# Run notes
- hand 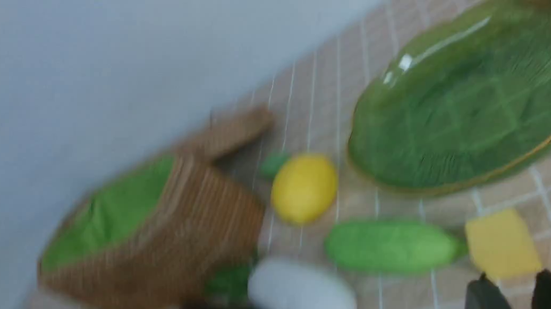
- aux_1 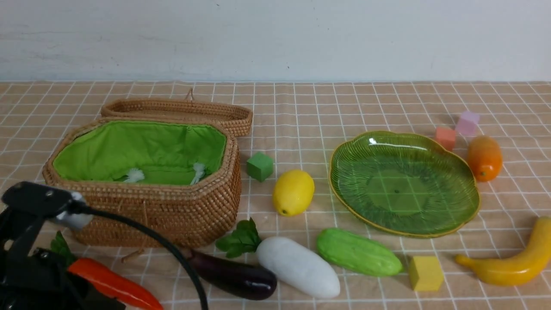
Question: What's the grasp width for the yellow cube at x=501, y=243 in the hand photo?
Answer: About 4.3cm

